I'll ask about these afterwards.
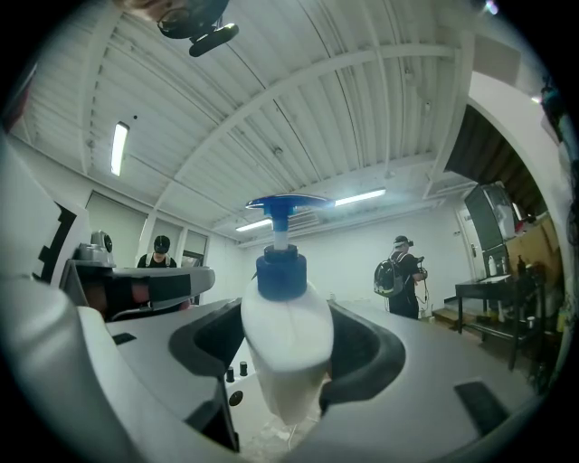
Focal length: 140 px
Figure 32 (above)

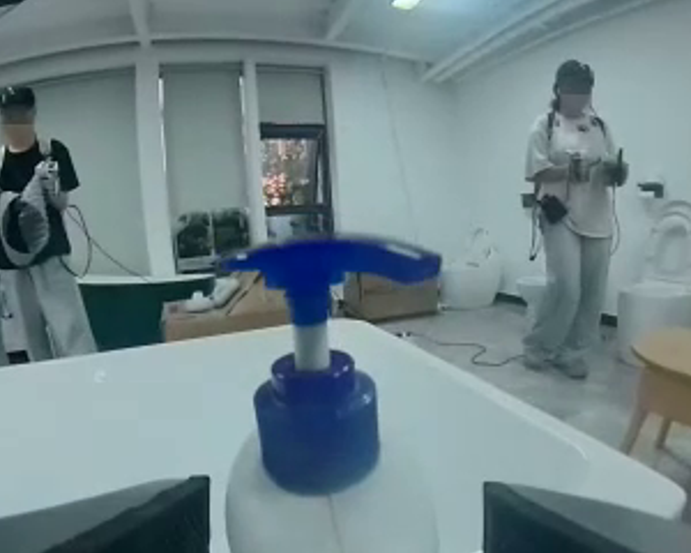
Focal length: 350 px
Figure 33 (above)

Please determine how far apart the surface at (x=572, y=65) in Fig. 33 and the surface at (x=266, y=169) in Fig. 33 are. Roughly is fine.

Around 2.8 metres

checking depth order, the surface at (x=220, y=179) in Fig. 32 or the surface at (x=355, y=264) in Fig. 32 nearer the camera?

The surface at (x=220, y=179) in Fig. 32

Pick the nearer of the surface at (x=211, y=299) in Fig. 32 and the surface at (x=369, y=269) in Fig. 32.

The surface at (x=369, y=269) in Fig. 32

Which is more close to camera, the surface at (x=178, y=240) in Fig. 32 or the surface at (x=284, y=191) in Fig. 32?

The surface at (x=284, y=191) in Fig. 32

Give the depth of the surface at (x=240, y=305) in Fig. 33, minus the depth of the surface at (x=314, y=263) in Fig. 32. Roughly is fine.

-2.1 metres

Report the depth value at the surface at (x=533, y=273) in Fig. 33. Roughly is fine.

Around 3.1 metres

